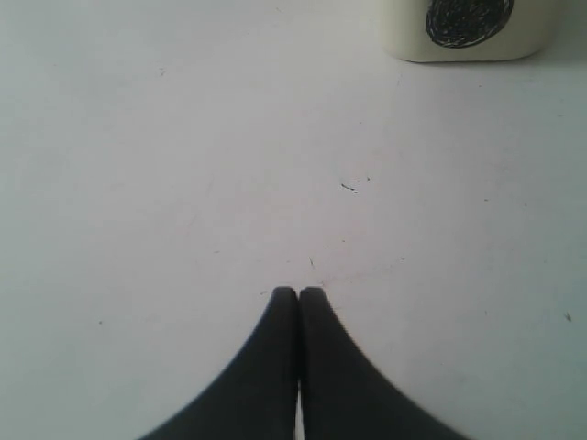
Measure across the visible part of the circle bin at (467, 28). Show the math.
Physical size ≈ 14.8 cm
Opposite edges: (381, 31), (552, 31)
Size in the image = 552 - 381 = 171 px
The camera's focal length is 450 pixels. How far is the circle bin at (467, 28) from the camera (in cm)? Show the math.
Distance = focal length × physical size / size in the image = 450 × 14.8 / 171 = 38.9 cm
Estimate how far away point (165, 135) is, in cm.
39.0
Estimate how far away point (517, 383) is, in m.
0.219
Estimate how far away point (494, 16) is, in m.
0.374
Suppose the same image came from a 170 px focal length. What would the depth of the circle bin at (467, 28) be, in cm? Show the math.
Distance = focal length × physical size / size in the image = 170 × 14.8 / 171 = 14.7 cm
